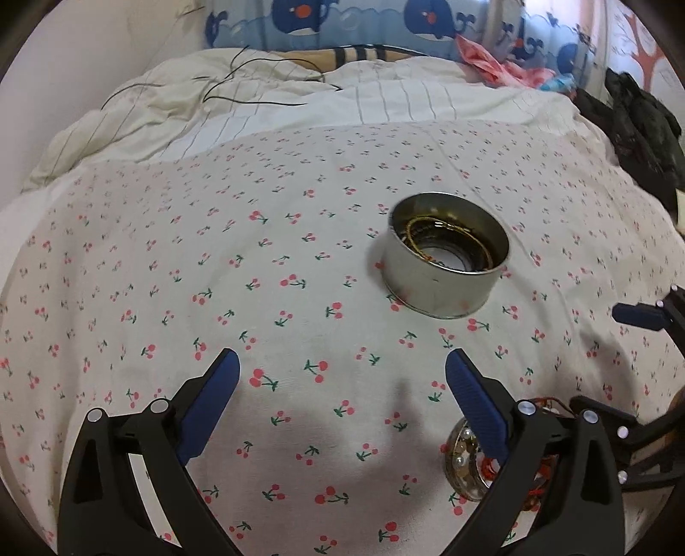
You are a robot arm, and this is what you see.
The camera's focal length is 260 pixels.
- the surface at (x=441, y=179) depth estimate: 0.291 m.
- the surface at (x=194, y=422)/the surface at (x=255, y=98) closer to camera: The surface at (x=194, y=422).
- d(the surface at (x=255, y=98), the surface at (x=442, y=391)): 0.690 m.
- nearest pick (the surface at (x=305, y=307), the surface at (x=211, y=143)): The surface at (x=305, y=307).
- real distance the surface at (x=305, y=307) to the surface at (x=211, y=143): 0.415 m.
